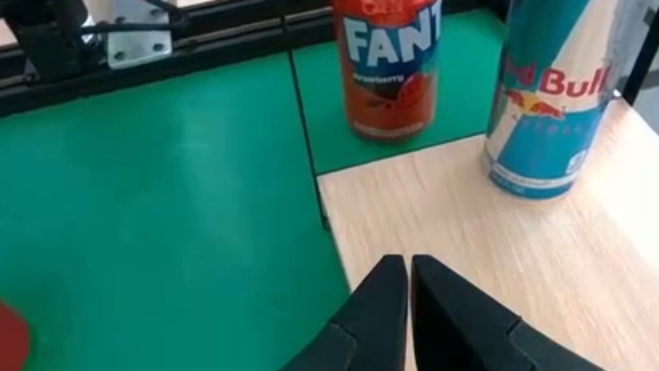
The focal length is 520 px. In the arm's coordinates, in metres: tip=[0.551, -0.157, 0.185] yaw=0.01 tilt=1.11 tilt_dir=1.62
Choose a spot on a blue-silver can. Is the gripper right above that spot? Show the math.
Blue-silver can: pixel (571, 53)
Going straight down, the gripper lands: below the picture
Gap right in the picture ≈ 0.067 m
Gap up in the picture ≈ 0.117 m
Picture right, in the arm's axes = (cos(yaw), sin(yaw)) = (cos(0.01), sin(0.01)) = (1.000, 0.010)
Picture up, in the arm's axes = (-sin(yaw), cos(yaw)) = (-0.010, 1.000)
Move = gap right * picture right + gap up * picture up = 0.067 * (1.000, 0.010) + 0.117 * (-0.010, 1.000) = (0.066, 0.118) m
New position = tip + move = (0.551, -0.157) + (0.066, 0.118) = (0.617, -0.039) m
Length of the move = sqrt(0.066^2 + 0.118^2) = 0.135 m
Lined up (within 0.02 m)? 0.135 >= 0.02, so no
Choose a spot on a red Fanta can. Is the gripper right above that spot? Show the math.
Red Fanta can: pixel (389, 39)
Going straight down, the gripper lands: below the picture
Gap right in the picture ≈ -0.003 m
Gap up in the picture ≈ 0.209 m
Picture right, in the arm's axes = (cos(yaw), sin(yaw)) = (cos(0.01), sin(0.01)) = (1.000, 0.010)
Picture up, in the arm's axes = (-sin(yaw), cos(yaw)) = (-0.010, 1.000)
Move = gap right * picture right + gap up * picture up = -0.003 * (1.000, 0.010) + 0.209 * (-0.010, 1.000) = (-0.005, 0.209) m
New position = tip + move = (0.551, -0.157) + (-0.005, 0.209) = (0.546, 0.052) m
Length of the move = sqrt((-0.005)^2 + 0.209^2) = 0.209 m
Lined up (within 0.02 m)? 0.209 >= 0.02, so no
